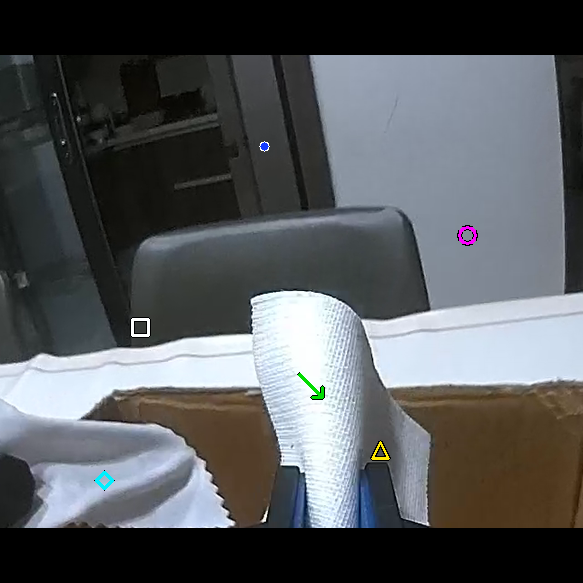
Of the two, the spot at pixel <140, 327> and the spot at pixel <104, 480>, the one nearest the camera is the spot at pixel <104, 480>.
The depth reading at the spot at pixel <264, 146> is 151.9 cm.
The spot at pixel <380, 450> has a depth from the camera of 12.5 cm.
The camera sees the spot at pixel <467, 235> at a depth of 137.5 cm.
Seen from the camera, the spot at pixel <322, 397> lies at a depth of 12.1 cm.
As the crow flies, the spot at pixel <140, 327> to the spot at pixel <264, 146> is 94.2 cm.
